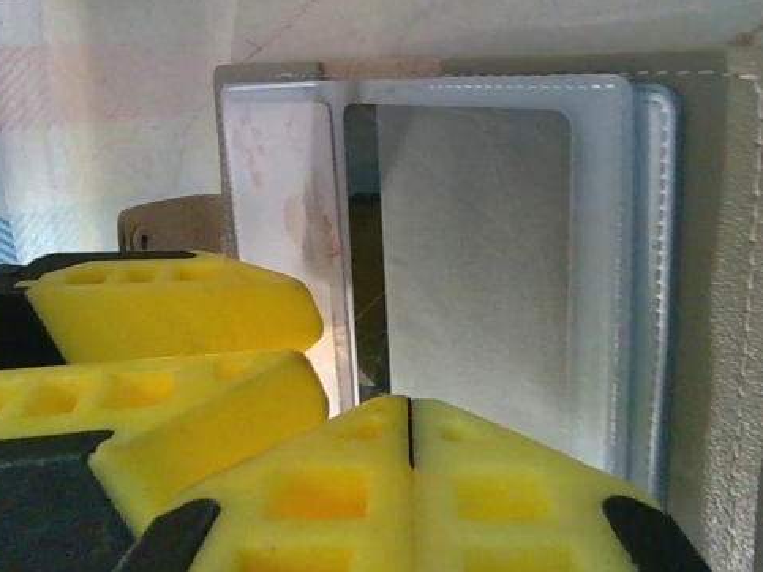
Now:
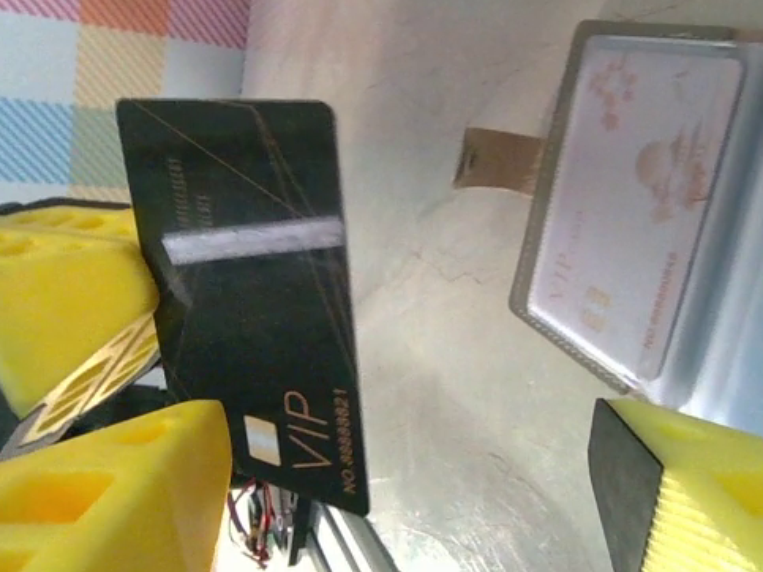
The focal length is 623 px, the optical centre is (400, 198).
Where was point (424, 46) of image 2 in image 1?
[120, 105]
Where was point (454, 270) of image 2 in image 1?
hidden
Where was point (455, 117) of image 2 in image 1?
[164, 178]
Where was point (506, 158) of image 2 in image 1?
[199, 220]
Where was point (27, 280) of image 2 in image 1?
out of view
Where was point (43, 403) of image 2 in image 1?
out of view
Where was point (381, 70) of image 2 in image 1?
[97, 137]
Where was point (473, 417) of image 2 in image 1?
hidden
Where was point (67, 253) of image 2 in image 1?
out of view
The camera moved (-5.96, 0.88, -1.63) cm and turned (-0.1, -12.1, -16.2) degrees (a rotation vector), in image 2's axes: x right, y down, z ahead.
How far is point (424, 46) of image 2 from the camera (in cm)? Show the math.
Same point in image 1: (120, 105)
Lens distortion: small
Corrected for the turn = (120, 105) rotated by (0.1, 12.1, 16.2) degrees = (299, 58)
Shift in x = 299 - 424 = -125 px
Pixels from centre = 299 - 400 = -101 px
Depth = (focal length · move right - pixels from centre · move ahead) / shift = (623 · (-5.96) - (-101) · (-1.63)) / (-125) = (-3713.08 - 164.63) / (-125) = -3877.71 / (-125) = 31.0 cm
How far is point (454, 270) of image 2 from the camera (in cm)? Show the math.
Same point in image 1: hidden, so can't triangulate
Depth by eye ≈ 27.0 cm
